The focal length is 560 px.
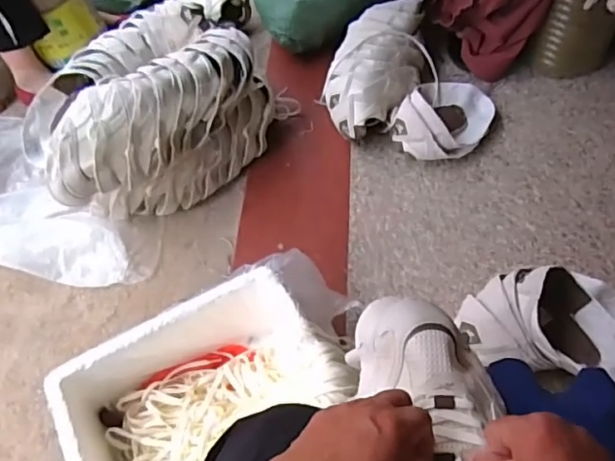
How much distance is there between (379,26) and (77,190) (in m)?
0.718

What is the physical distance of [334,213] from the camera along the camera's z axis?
3.617 feet

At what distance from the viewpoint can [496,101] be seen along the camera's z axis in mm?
1265

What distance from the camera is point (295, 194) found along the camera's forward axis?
1.145m

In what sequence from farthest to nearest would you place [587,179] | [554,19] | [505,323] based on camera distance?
[554,19], [587,179], [505,323]

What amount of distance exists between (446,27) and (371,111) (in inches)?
14.54

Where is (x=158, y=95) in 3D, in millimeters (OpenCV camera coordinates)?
(-256, -236, 1018)

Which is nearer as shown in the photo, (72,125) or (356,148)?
(72,125)

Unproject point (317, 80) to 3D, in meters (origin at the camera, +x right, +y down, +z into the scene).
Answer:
(0.029, -0.356, 1.335)

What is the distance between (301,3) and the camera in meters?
1.289

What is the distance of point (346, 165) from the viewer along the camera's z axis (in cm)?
117.9

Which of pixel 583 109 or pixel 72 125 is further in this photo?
pixel 583 109

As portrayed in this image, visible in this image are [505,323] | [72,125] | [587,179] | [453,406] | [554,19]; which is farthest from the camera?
[554,19]

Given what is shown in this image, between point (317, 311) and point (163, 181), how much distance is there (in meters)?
0.457

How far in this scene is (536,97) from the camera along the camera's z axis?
1.278 metres

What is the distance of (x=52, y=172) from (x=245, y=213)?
1.120 feet

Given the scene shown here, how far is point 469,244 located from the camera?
1028mm

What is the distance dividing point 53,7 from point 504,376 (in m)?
1.311

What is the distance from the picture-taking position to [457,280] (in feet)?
3.230

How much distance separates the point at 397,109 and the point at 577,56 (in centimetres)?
47.9

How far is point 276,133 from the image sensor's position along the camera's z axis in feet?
4.072

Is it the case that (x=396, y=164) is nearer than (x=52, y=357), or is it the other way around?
(x=52, y=357)

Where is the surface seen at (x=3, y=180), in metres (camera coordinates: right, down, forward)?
(-0.670, -0.110, 1.331)
